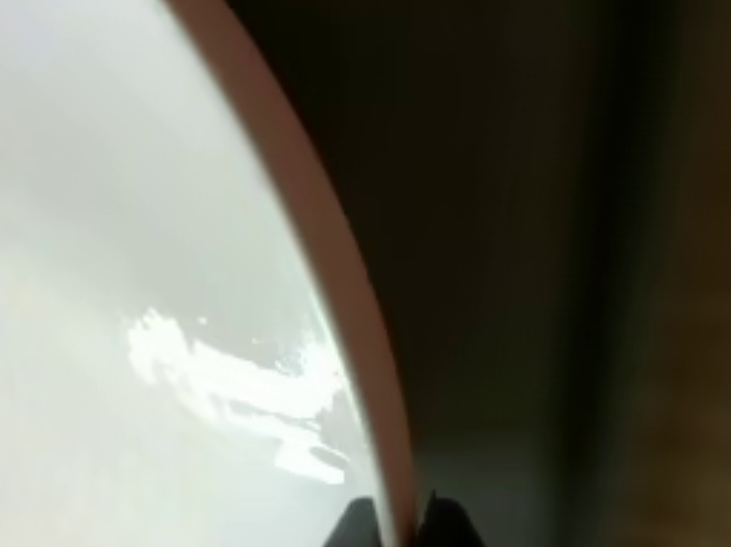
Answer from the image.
Input: Please determine how far apart the surface at (720, 204) and the surface at (256, 24) are.
Output: 8.6 cm
Input: Work out how far the surface at (594, 347) is from the surface at (73, 15).
Output: 10.2 cm
Input: Say the depth of the surface at (73, 15).
Output: 10.9 cm
Input: What is the depth value of the surface at (720, 204)?
Output: 14.5 cm
Input: Which is the more faraway one, the surface at (124, 431) or the surface at (594, 347)?
Output: the surface at (594, 347)
